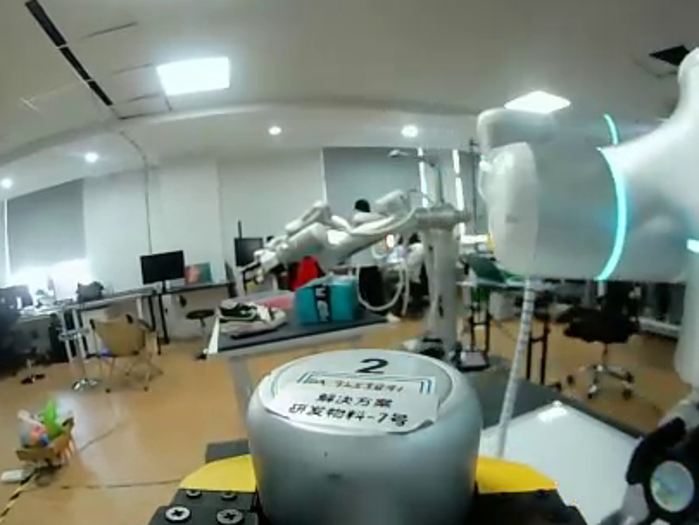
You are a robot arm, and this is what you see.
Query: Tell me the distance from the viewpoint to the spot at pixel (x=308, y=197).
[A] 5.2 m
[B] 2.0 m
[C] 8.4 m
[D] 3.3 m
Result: A
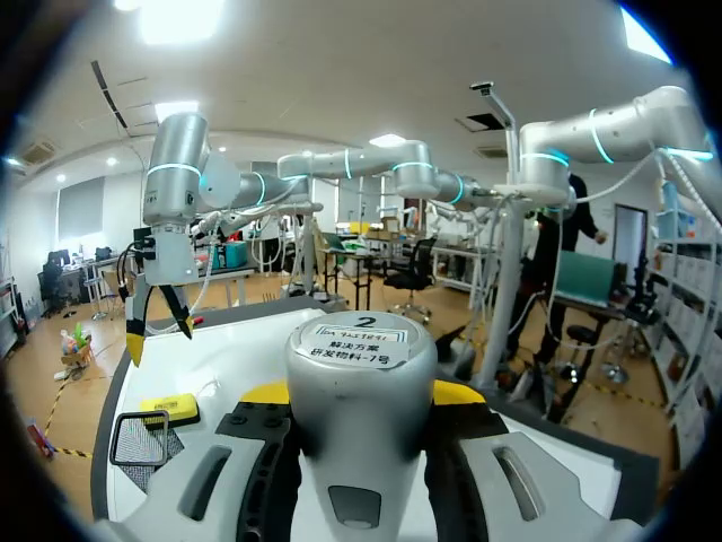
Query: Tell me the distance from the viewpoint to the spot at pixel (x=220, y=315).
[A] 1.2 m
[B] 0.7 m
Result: B
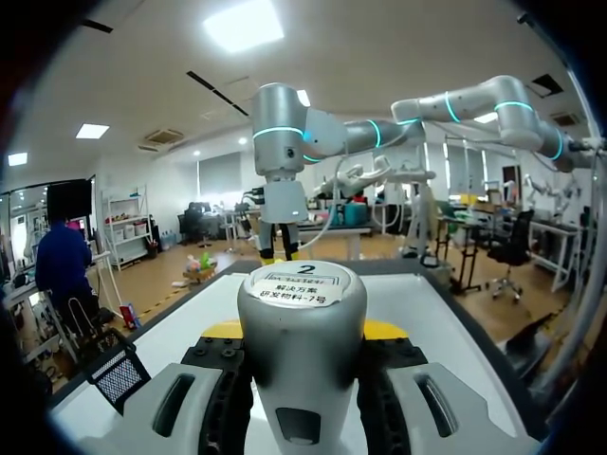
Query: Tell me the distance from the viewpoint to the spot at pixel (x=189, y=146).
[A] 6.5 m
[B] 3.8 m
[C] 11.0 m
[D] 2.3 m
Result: B
